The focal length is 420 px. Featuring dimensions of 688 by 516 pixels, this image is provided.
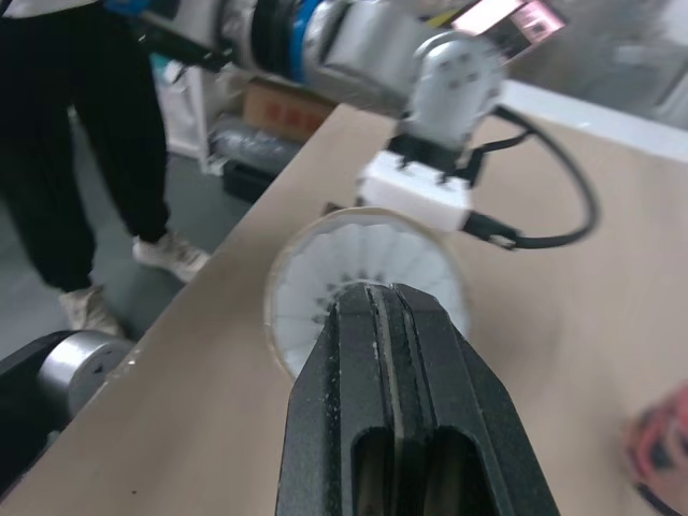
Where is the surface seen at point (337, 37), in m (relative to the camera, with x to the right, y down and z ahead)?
(-0.006, -0.131, 0.241)

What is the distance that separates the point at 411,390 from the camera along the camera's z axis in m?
0.062

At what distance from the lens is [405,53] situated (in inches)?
9.49

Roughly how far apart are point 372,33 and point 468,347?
0.220 m

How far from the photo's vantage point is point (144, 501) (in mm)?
201

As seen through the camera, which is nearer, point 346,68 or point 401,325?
point 401,325

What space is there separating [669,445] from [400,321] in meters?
0.235

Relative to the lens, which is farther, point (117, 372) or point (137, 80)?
point (137, 80)

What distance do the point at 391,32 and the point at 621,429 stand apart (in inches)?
11.09

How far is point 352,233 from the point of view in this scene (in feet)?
0.464

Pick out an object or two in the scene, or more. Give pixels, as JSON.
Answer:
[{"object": "white shuttlecock", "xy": [366, 280]}]

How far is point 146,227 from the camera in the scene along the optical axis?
1.092 meters

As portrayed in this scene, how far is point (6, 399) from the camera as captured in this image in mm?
342

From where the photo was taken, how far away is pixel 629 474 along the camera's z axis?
0.797 feet

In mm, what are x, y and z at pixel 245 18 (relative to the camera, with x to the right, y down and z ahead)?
(-61, -147, 251)

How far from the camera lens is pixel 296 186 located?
38.1 centimetres

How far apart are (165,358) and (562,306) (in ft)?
0.953
